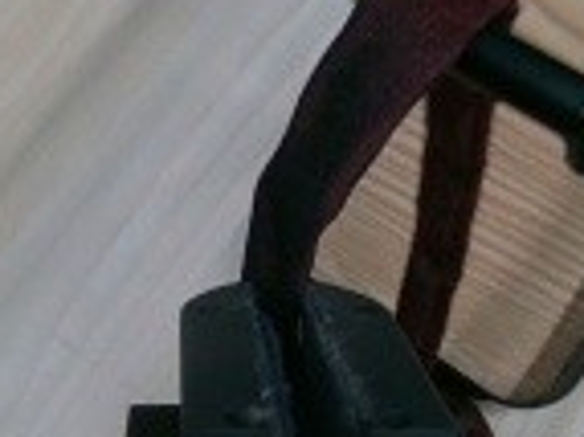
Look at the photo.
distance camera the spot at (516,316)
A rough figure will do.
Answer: Maybe 29cm.
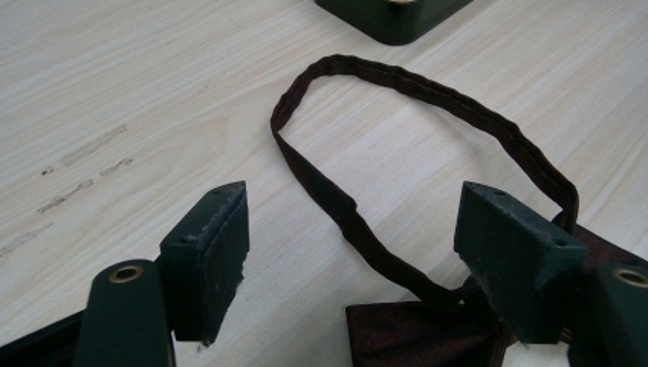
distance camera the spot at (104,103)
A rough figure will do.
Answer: Maybe 21cm.
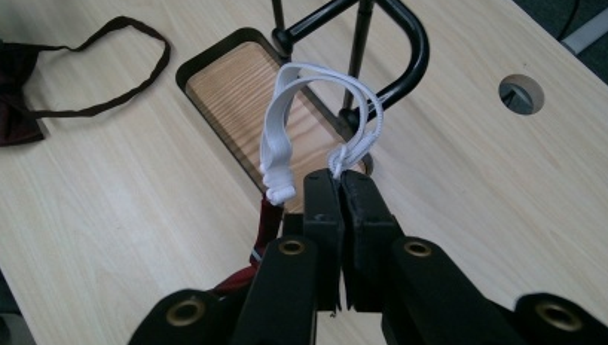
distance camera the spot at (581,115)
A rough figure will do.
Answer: Maybe 34cm.
